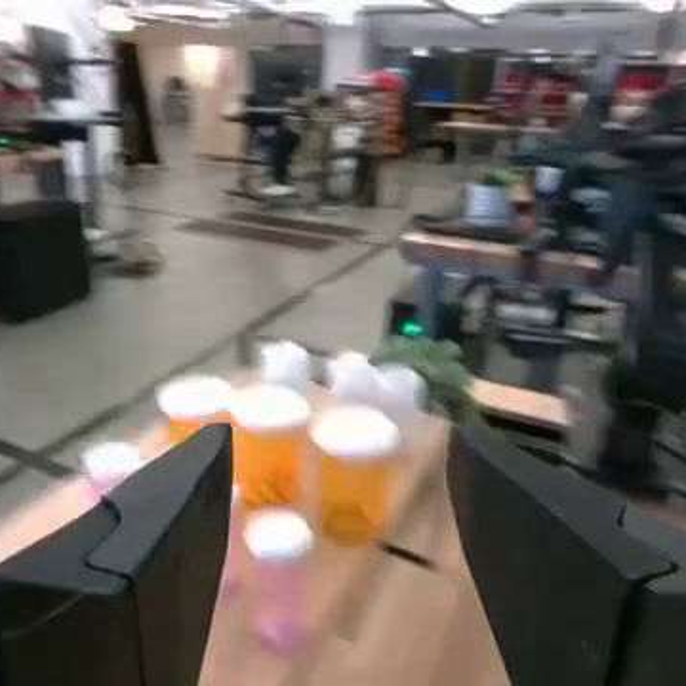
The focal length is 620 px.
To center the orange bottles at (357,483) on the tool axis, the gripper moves 2 cm right and 13 cm down.
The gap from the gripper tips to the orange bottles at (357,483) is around 24 cm.
